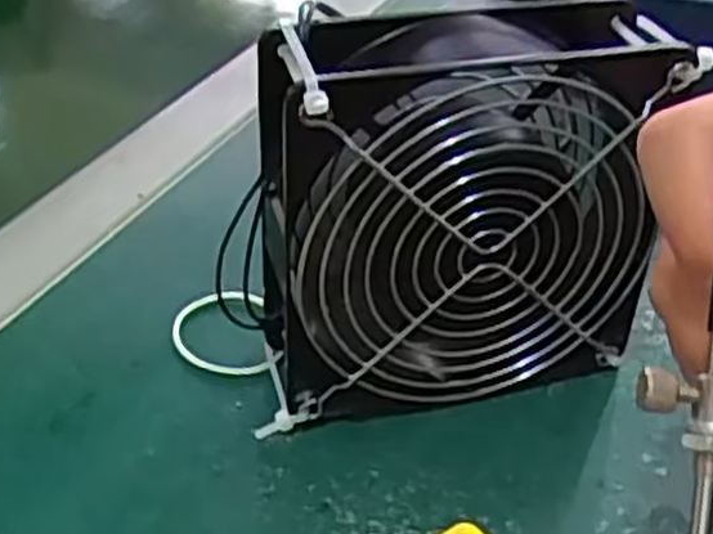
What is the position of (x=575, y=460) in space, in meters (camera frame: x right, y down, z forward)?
(0.069, 0.061, 0.303)

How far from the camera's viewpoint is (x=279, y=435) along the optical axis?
0.307 m

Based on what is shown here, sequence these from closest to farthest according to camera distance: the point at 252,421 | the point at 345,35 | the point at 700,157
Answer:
the point at 700,157
the point at 345,35
the point at 252,421

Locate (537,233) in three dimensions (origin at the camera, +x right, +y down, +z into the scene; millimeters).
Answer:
(53, -10, 282)

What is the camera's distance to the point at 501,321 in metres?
0.302

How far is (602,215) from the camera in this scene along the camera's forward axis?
0.288m

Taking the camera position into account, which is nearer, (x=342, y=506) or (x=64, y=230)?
(x=342, y=506)

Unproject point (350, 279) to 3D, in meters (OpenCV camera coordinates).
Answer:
(-0.002, 0.004, 0.277)

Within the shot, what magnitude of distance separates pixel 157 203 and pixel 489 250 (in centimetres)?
17.4

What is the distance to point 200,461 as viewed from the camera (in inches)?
11.73

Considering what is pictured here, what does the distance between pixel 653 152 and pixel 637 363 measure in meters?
0.164

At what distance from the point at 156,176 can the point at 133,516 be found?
0.595 ft

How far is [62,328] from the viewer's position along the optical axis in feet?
1.126

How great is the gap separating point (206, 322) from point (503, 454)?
0.387 feet

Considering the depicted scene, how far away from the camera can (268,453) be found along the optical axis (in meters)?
0.302

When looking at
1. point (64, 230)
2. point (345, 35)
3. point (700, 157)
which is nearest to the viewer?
point (700, 157)

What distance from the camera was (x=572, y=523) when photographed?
28.5 centimetres

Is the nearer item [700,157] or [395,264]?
[700,157]

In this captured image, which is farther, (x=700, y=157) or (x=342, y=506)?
(x=342, y=506)

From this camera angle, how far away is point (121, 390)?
1.047 feet

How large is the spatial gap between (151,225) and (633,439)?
0.205 m

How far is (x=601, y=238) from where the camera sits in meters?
0.294

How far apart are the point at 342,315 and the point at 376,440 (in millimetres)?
50
